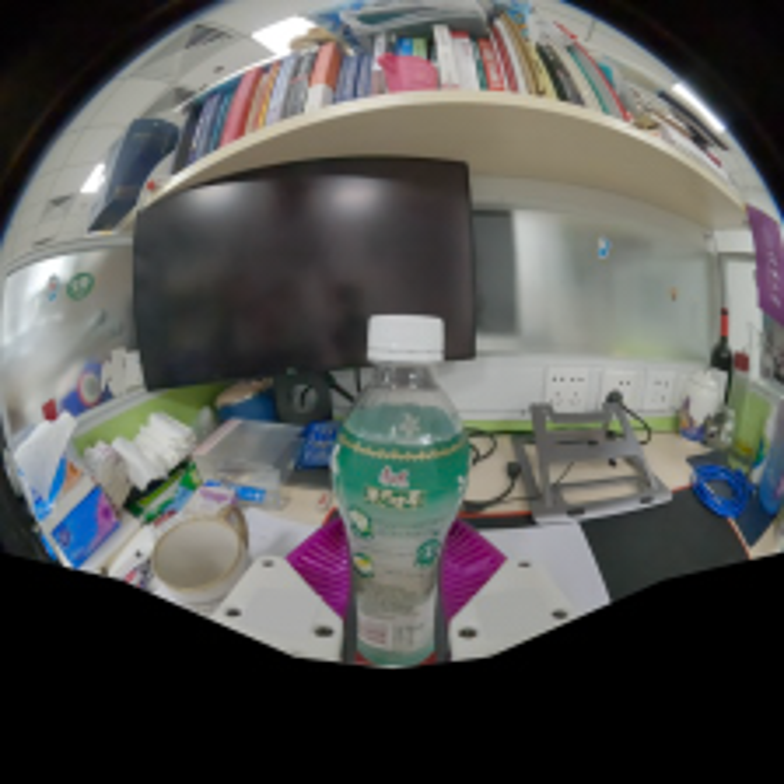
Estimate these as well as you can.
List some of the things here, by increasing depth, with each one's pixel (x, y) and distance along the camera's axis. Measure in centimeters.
- white paper sheet: [565, 551], 24.9 cm
- white paper sheet: [267, 533], 31.1 cm
- black monitor: [260, 271], 38.1 cm
- white power outlet: [628, 383], 44.6 cm
- gray metal laptop stand: [607, 432], 46.0 cm
- white power outlet: [565, 386], 47.4 cm

